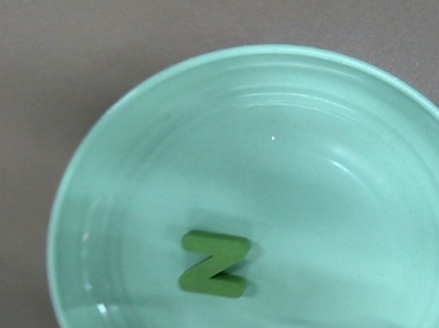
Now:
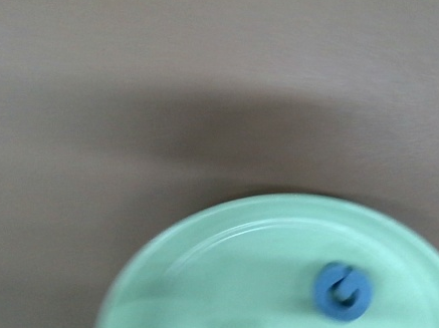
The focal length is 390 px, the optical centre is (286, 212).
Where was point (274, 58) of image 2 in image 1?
out of view
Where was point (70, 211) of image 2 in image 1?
[55, 41]
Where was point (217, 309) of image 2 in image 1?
[204, 195]
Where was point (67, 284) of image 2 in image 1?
[32, 133]
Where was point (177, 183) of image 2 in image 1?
[189, 31]
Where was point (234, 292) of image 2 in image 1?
[229, 178]
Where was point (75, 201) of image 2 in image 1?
[63, 29]
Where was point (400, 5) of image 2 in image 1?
out of view
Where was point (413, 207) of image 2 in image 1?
out of view
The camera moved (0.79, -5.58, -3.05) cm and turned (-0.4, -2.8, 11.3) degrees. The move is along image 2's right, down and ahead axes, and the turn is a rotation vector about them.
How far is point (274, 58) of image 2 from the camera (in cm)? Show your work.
In image 1: out of view, so can't triangulate
Depth ~ 18.3 cm
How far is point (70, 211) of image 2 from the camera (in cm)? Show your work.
In image 1: (55, 41)
Lens distortion: small
Corrected for the turn = (55, 41) rotated by (0.4, 2.8, -11.3) degrees = (51, 88)
Parallax in y = 88 - 211 = -123 px
Pixels from centre = 88 - 212 = -124 px
Depth = (focal length * move down - pixels from centre * move ahead) / parallax = (390 * (-5.58) - (-124) * (-3.05)) / (-123) = (-2176.2 - 378.2) / (-123) = -2554.4 / (-123) = 20.8 cm
